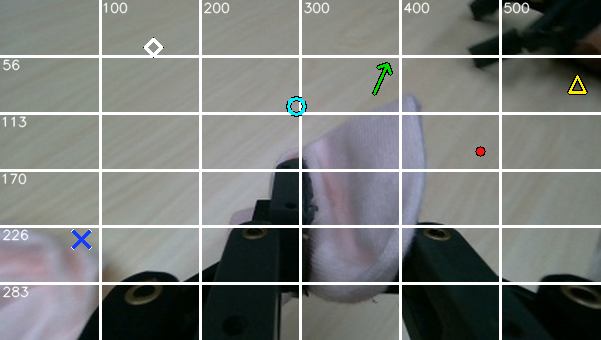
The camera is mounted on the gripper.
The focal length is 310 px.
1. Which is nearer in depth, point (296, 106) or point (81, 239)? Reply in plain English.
Point (81, 239), by the look of it.
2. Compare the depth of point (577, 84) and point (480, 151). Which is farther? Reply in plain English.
It would be point (577, 84).
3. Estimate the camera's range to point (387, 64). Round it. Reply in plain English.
That's 30 centimetres.
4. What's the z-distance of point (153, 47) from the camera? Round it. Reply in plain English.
I'd estimate 30 centimetres.
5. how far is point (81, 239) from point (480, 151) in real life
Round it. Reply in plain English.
Around 29 centimetres.
